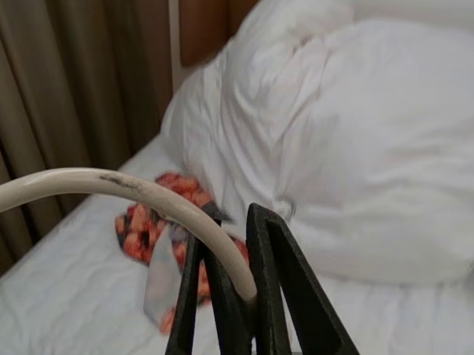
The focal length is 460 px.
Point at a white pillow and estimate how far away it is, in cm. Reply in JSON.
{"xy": [444, 144], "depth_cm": 88.6}
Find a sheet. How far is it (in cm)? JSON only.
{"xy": [50, 349], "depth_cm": 91.5}
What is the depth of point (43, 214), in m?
1.87
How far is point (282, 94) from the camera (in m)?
0.99
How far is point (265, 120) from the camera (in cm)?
100.1
